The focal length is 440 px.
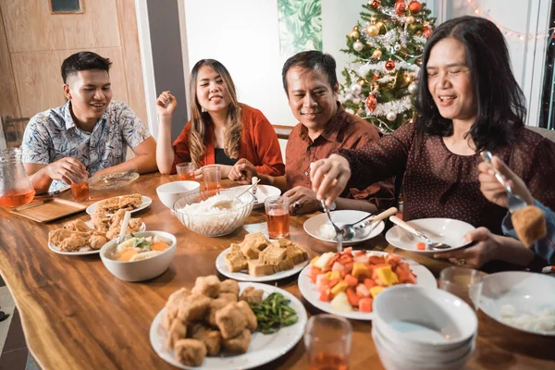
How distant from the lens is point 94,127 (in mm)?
2672

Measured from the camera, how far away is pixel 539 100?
3.90 meters

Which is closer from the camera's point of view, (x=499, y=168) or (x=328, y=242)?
(x=499, y=168)

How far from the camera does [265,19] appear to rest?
5.22 meters

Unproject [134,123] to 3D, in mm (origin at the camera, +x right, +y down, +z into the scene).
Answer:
(-910, -392, 2777)

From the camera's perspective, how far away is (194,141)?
2691 mm

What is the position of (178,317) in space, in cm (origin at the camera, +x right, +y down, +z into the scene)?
(-20, 27, 87)

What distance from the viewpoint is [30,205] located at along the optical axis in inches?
75.4

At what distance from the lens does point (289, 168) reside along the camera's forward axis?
2.37m

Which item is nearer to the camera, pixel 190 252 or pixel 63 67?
pixel 190 252

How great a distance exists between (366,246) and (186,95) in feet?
9.88

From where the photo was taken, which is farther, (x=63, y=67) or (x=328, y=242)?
(x=63, y=67)

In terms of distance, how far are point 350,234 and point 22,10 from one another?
3.85 meters

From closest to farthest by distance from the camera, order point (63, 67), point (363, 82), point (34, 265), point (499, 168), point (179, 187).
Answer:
point (499, 168), point (34, 265), point (179, 187), point (63, 67), point (363, 82)

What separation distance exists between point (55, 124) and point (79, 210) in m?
0.98

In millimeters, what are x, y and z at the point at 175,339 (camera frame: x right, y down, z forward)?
(-198, 299, 846)

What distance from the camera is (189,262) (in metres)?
1.32

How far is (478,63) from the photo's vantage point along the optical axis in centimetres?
141

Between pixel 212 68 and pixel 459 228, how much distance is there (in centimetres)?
174

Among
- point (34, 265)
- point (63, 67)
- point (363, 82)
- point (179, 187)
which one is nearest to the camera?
point (34, 265)

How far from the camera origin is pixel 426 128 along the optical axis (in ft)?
5.57

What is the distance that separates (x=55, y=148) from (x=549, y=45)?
3.96 m

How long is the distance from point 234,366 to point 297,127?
1.72 metres
